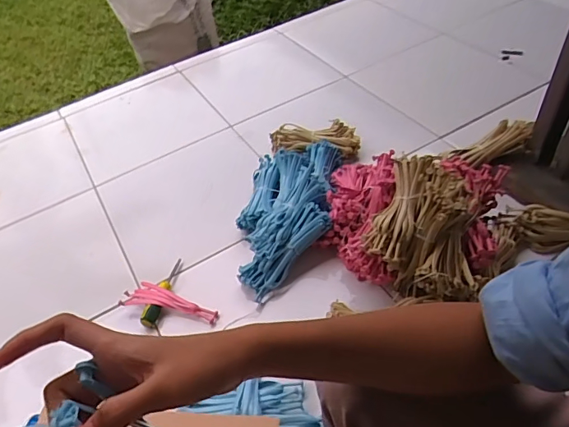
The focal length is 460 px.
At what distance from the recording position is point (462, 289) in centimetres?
75.8

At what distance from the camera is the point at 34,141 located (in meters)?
1.279

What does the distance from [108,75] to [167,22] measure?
0.486m

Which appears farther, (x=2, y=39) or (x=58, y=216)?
(x=2, y=39)

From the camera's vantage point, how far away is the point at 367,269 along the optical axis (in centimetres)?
79.1

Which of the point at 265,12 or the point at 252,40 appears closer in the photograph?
the point at 252,40

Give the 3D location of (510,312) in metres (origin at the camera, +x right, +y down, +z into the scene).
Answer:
(0.155, 0.068, 0.316)

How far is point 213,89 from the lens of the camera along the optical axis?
160.7cm

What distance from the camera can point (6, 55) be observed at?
2.168m

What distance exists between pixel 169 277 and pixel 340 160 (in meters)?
0.457

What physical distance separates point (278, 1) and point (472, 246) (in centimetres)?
167.6

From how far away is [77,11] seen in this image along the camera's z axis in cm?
240.4

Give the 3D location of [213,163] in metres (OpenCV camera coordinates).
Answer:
(-0.179, -0.125, 1.159)

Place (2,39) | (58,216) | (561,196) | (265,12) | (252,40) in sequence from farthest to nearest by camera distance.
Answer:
1. (2,39)
2. (265,12)
3. (252,40)
4. (58,216)
5. (561,196)

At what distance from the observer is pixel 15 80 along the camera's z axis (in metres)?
1.985

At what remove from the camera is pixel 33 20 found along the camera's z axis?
2.389 m

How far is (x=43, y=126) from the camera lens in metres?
1.307

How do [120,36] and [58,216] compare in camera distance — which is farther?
[120,36]

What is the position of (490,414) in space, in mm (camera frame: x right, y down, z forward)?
(162, 158, 362)

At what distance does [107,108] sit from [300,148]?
651mm

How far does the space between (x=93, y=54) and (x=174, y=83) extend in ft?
3.139

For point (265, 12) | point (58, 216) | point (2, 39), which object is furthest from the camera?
point (2, 39)

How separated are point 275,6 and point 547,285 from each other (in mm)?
1991
